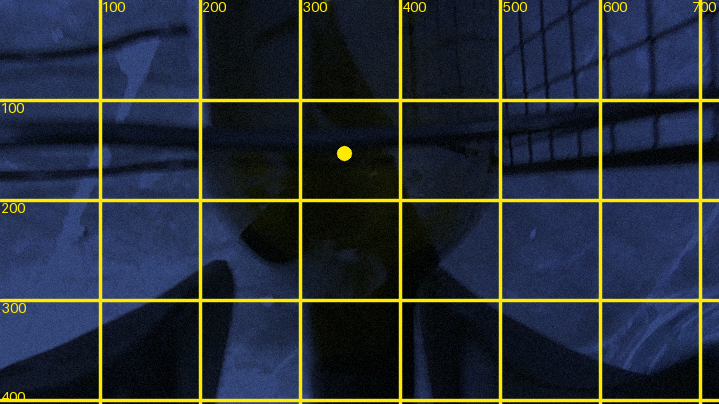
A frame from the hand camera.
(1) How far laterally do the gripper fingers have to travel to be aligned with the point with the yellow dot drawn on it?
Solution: right: 5 mm
